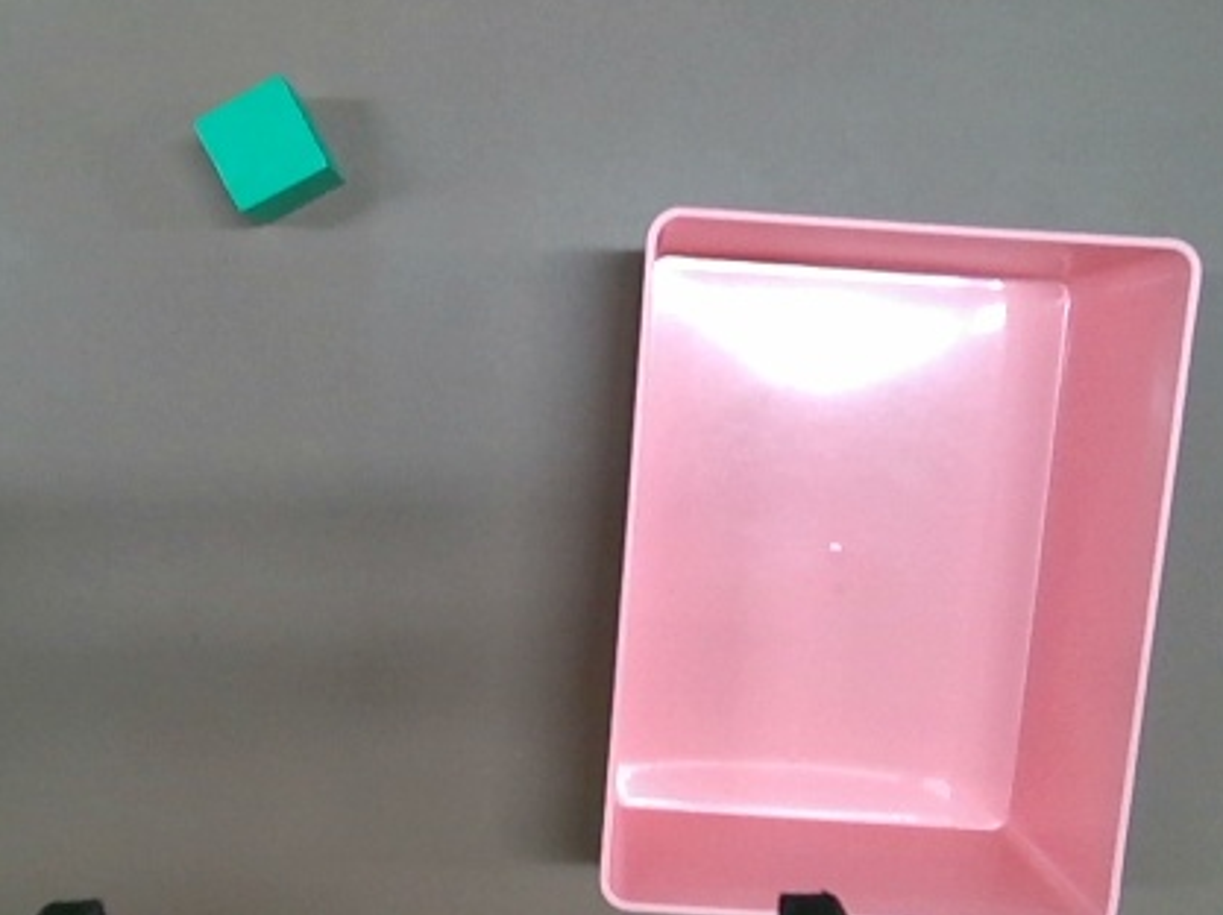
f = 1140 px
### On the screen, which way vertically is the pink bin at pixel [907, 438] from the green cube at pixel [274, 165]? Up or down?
down

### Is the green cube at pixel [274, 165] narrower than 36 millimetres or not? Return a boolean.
False

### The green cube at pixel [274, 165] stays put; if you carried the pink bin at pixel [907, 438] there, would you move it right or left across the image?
left

